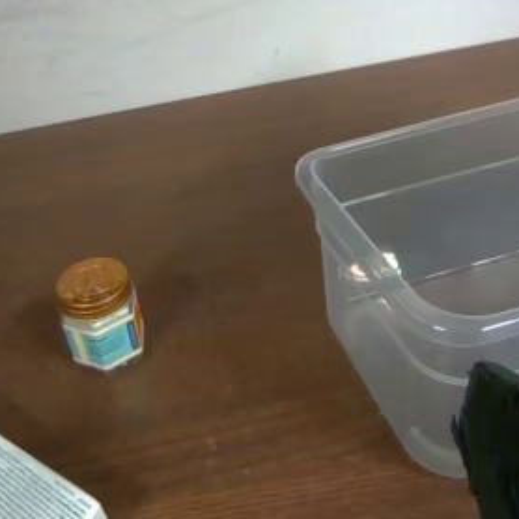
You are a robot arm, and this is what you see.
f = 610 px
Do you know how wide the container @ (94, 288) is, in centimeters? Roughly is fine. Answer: 4 cm
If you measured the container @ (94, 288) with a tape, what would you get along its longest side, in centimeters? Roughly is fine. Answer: I'd guess 6 cm.
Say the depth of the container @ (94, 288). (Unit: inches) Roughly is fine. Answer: Looks like 12 in.
